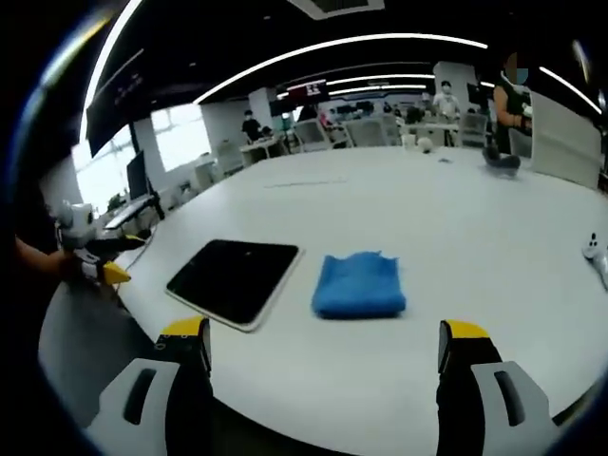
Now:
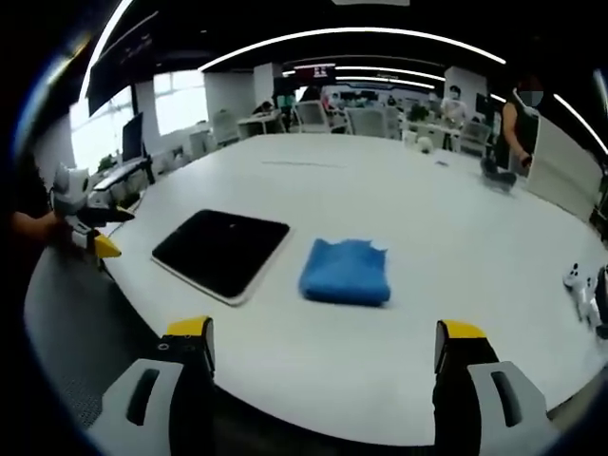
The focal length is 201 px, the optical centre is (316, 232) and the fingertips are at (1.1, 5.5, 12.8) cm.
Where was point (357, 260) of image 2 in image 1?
[367, 272]
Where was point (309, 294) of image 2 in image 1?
[322, 313]
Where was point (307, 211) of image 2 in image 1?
[315, 229]
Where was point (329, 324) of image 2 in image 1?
[344, 341]
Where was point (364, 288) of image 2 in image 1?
[377, 300]
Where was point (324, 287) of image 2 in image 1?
[337, 304]
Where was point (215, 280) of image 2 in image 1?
[229, 309]
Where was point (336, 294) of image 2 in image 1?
[350, 309]
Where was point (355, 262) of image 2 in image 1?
[366, 275]
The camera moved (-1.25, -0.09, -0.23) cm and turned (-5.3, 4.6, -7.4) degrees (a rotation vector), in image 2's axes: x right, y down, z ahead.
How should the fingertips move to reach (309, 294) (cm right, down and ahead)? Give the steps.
In image 1: (322, 313)
Lens distortion: small
With the camera's turn undone = (322, 313) rotated by (5.3, -4.6, 7.4) degrees = (297, 291)
Parallax in x = 297 - 309 = -12 px
Pixels from centre = 297 - 316 = -19 px
Depth = (focal length · move right - pixels from centre · move ahead) / parallax = (201 · (-1.25) - (-19) · (-0.23)) / (-12) = (-251.25 - 4.37) / (-12) = -255.62 / (-12) = 21.3 cm
Right of the camera ≈ -0.8 cm
Down from the camera ≈ 6.7 cm
Offset = (right, down, depth) - fingertips = (-0.8, 6.7, 21.3) - (1.1, 5.5, 12.8) = (-1.9, 1.2, 8.5) cm
Between the fingers? no
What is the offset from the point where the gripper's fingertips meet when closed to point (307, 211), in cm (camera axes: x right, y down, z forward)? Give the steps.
In image 1: (315, 229)
Lens distortion: small
With the camera's turn undone = (315, 229) rotated by (5.3, -4.6, 7.4) degrees = (300, 209)
Parallax in x = 300 - 307 = -7 px, too small to triangulate
Depth by eye ≈ 36.6 cm
Right of the camera = (x - centre x) · depth / focal length = (307 - 316) · 36.6 / 201 = -1.6 cm
Down from the camera = (y - centre y) · depth / focal length = (211 - 232) · 36.6 / 201 = -3.8 cm
Offset = (right, down, depth) - fingertips = (-1.6, -3.8, 36.6) - (1.1, 5.5, 12.8) = (-2.7, -9.3, 23.8) cm
Between the fingers? no
